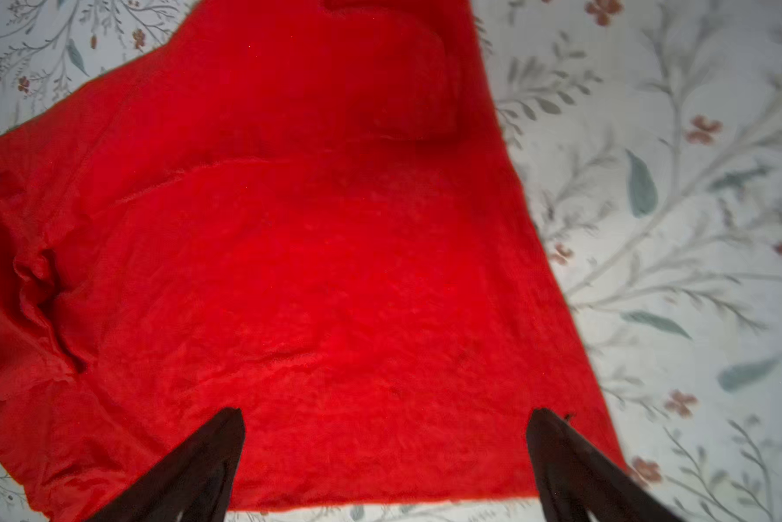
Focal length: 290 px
Question: Estimate the straight-line distance from the gripper tips to the red cloth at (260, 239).
Answer: 170 mm

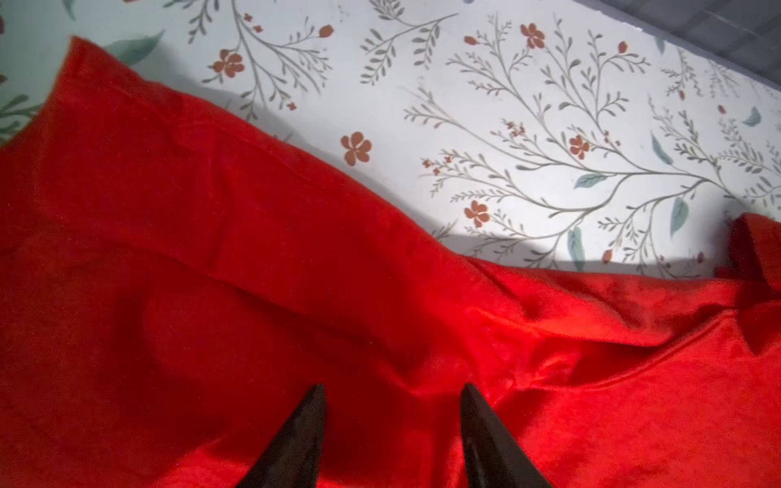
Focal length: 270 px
Question: Estimate the straight-line distance from the gripper tips to the red cloth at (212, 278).
Answer: 78 mm

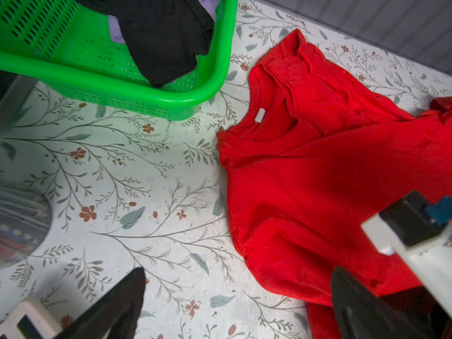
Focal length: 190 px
Question: Estimate the straight-line distance from the gripper tips to the basket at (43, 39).
Answer: 361 mm

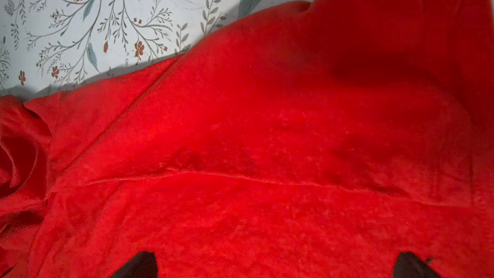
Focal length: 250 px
Question: Estimate the straight-line distance from the gripper tips to the red cloth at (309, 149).
Answer: 79 mm

